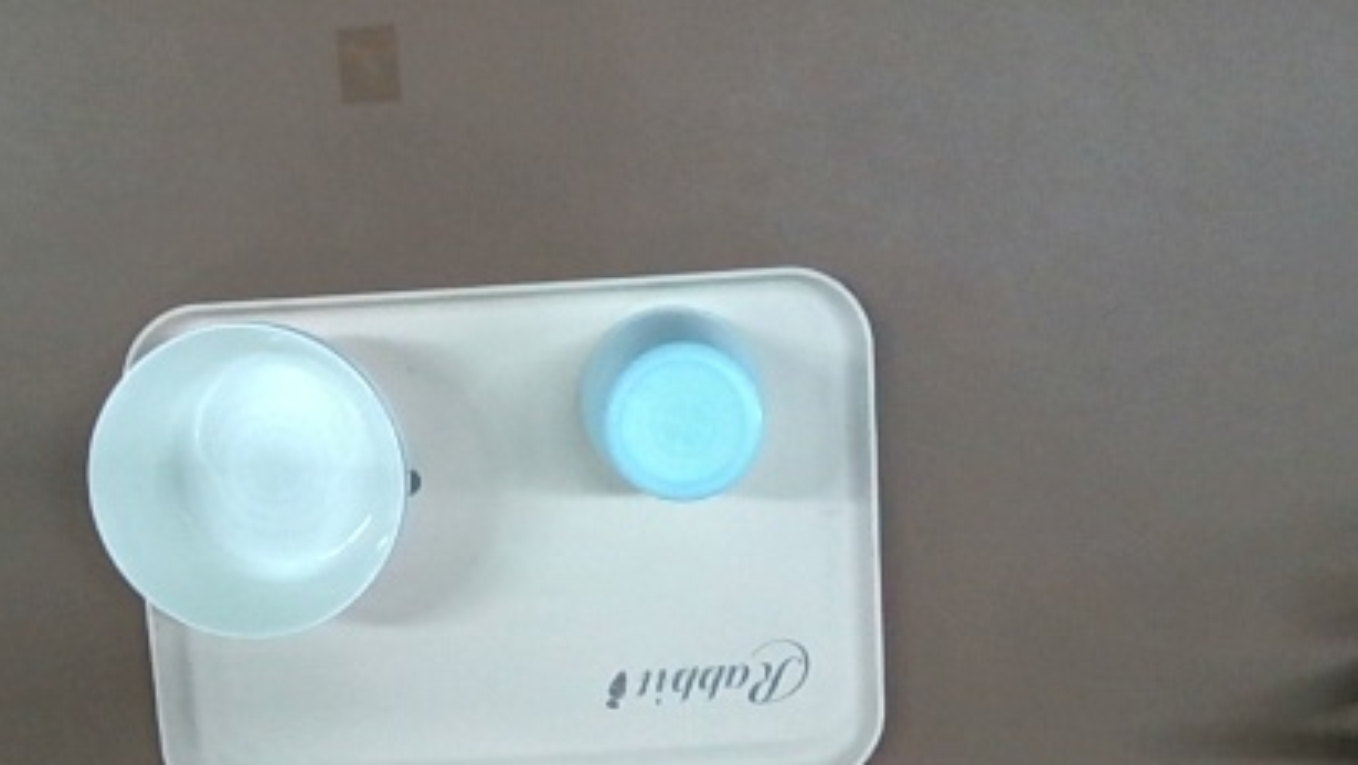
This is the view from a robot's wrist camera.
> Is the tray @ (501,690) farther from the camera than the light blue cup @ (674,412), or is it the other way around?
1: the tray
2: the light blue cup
1
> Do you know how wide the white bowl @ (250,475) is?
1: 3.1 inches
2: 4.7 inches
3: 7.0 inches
2
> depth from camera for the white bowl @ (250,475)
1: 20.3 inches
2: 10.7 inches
1
